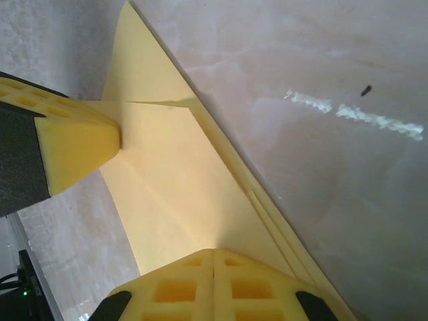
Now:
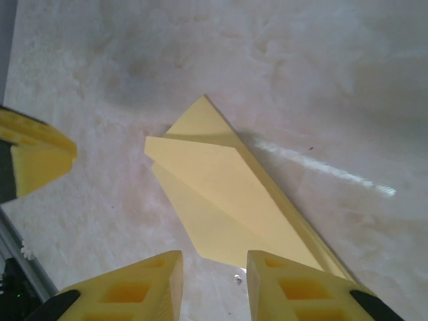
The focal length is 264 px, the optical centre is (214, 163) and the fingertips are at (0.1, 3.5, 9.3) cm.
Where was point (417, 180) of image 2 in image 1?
out of view
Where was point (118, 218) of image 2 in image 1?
[76, 223]
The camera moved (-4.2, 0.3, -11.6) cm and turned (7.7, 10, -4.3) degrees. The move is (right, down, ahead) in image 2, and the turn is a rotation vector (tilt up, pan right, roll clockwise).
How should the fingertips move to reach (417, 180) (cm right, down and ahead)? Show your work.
In image 1: out of view, so can't triangulate
Estimated depth: about 14.4 cm
Right of the camera: about 11.3 cm
Down from the camera: about 0.9 cm
From the fingertips = (right, down, depth) - fingertips = (11.3, 0.9, 14.4) - (0.1, 3.5, 9.3) = (11.2, -2.6, 5.1) cm
Is that point where the fingertips would close? no
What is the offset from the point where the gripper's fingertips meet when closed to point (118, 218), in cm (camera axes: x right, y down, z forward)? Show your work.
In image 1: (76, 223)
Lens distortion: small
With the camera's turn undone = (76, 223) rotated by (-7.7, -10, 4.3) degrees = (-4, 257)
Shift in x = -4 - 118 = -122 px
Pixels from centre = -4 - 214 = -218 px
Depth = (focal length * move right - pixels from centre * move ahead) / shift = (264 * (-4.2) - (-218) * (-11.6)) / (-122) = (-1108.8 - 2528.8) / (-122) = -3637.6 / (-122) = 29.8 cm
Right of the camera = (x - centre x) * depth / focal length = (118 - 214) * 29.8 / 264 = -10.8 cm
Down from the camera = (y - centre y) * depth / focal length = (218 - 163) * 29.8 / 264 = 6.2 cm
From the fingertips = (right, down, depth) - fingertips = (-10.8, 6.2, 29.8) - (0.1, 3.5, 9.3) = (-10.9, 2.7, 20.5) cm
Is that point where the fingertips would close? no
